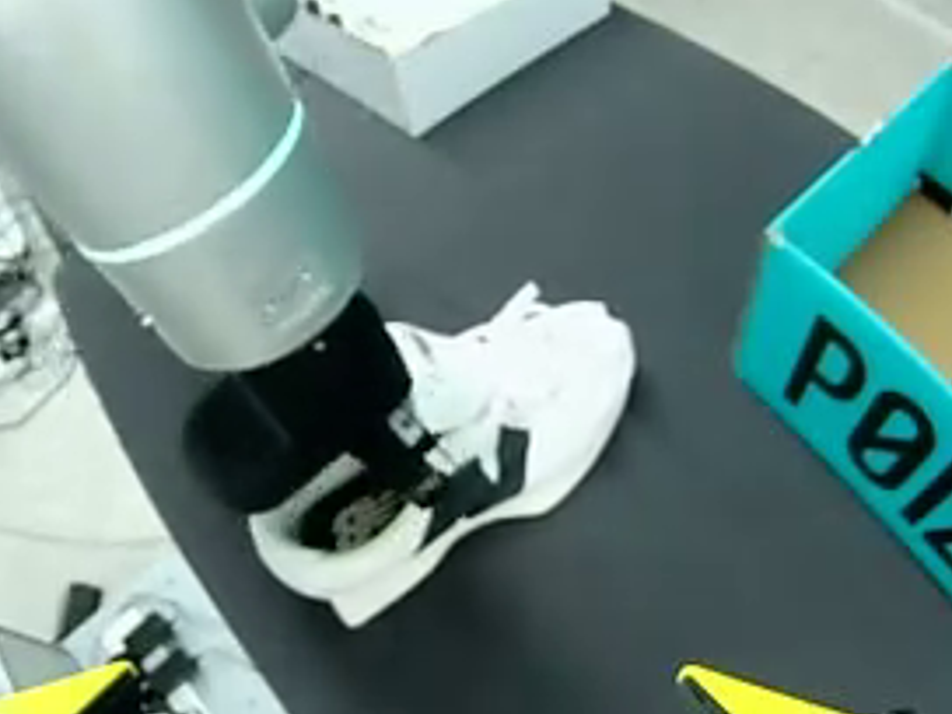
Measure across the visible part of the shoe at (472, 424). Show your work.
Physical size: about 25.9 cm
Edge pixels: (336, 613), (560, 305)
Size in pixels = sqrt((560 - 336)^2 + (613 - 305)^2) = 381 px
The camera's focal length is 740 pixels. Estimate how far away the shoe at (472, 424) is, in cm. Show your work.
Distance = focal length * physical size / size in pixels = 740 * 25.9 / 381 = 50.3 cm
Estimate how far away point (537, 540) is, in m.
0.50
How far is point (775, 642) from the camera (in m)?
0.43
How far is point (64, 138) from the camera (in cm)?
19.2
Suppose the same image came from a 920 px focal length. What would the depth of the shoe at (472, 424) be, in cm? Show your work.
Distance = focal length * physical size / size in pixels = 920 * 25.9 / 381 = 62.5 cm
